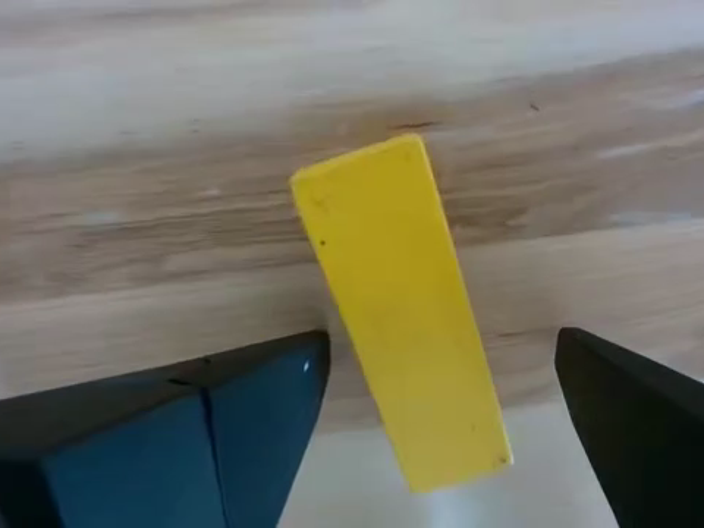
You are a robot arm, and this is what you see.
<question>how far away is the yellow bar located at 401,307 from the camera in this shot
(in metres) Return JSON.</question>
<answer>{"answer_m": 0.091}</answer>
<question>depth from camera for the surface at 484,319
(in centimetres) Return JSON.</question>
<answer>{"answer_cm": 10.9}</answer>
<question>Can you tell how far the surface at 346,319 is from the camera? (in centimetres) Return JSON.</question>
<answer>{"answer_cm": 9.1}</answer>
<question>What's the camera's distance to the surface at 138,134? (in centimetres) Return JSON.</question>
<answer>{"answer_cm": 9.6}</answer>
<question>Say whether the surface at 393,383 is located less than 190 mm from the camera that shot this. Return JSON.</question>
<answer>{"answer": true}</answer>
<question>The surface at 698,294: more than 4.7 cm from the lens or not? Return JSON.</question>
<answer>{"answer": true}</answer>
